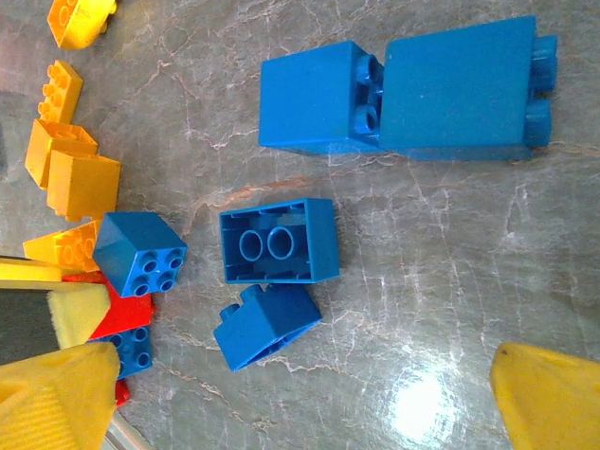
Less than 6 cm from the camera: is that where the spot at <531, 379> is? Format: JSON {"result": false}
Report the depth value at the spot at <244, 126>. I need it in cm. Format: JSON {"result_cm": 18.7}
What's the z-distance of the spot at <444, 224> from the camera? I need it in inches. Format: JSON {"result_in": 5.2}
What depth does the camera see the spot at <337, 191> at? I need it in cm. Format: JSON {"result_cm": 15.6}
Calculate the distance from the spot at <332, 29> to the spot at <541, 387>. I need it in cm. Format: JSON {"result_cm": 14.6}
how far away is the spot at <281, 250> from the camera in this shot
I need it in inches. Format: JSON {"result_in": 5.9}
